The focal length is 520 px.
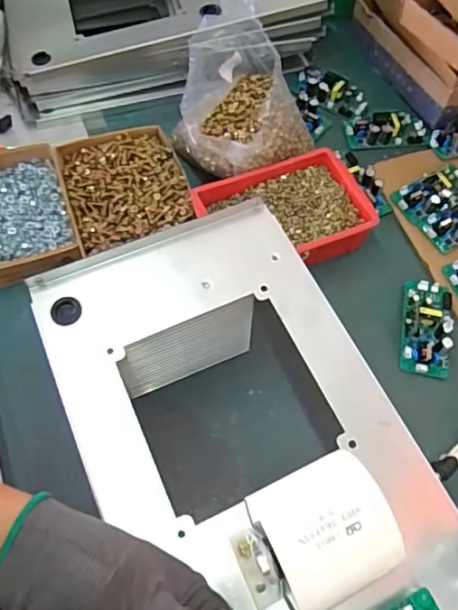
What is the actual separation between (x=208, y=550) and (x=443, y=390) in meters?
0.339

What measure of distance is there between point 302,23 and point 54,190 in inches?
16.04

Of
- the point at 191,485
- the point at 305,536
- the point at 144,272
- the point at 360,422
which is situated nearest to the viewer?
the point at 305,536

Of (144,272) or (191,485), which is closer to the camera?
(144,272)

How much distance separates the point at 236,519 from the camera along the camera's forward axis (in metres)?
0.366

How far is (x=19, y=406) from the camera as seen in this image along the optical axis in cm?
57.2

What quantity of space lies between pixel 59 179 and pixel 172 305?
0.312 metres

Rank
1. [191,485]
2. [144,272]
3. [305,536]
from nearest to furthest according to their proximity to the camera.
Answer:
[305,536], [144,272], [191,485]

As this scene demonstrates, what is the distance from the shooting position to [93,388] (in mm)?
416

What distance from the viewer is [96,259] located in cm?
46.1

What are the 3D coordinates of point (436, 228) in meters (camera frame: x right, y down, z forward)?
(0.274, -0.099, 0.650)

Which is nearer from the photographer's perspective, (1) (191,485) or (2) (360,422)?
(2) (360,422)

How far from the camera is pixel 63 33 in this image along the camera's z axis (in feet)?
3.630

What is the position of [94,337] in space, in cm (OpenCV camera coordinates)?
(-10.7, 2.6, 43.3)

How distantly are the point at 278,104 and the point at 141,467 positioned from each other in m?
0.480

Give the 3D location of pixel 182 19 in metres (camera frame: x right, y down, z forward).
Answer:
(-0.058, -0.383, 0.686)

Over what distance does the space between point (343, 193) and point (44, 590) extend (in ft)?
1.698

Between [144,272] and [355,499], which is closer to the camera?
[355,499]

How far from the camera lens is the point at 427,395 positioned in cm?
56.5

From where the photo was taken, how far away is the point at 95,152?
66.8 centimetres

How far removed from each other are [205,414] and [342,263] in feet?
0.842

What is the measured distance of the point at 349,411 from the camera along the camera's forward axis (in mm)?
406

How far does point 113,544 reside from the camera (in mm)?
287
